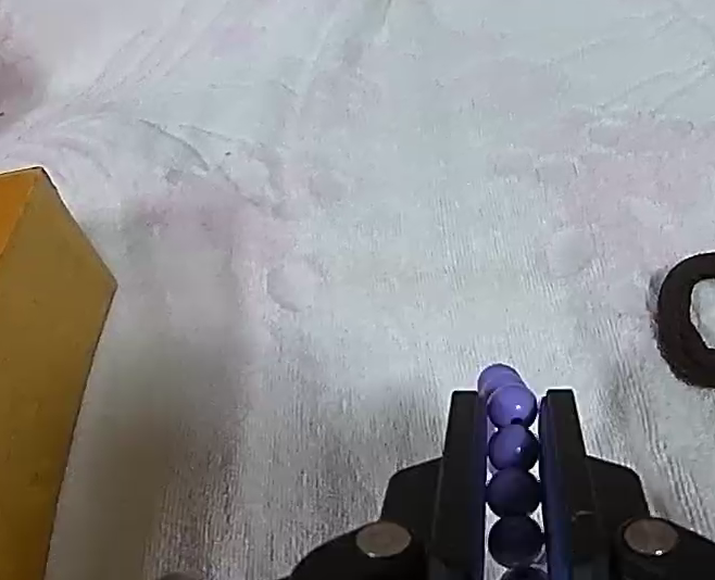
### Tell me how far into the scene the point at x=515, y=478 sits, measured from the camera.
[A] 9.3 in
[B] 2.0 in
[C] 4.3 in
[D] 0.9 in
[C]

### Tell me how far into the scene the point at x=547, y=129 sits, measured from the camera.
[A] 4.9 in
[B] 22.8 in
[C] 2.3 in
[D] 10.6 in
[D]

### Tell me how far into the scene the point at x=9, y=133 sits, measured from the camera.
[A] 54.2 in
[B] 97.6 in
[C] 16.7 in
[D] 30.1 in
[C]

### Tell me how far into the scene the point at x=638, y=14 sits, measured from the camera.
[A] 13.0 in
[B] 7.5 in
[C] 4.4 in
[A]

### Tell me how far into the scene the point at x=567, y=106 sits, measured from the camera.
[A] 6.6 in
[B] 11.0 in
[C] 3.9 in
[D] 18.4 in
[B]

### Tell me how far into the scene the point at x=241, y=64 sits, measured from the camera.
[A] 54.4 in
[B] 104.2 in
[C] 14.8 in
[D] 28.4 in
[C]

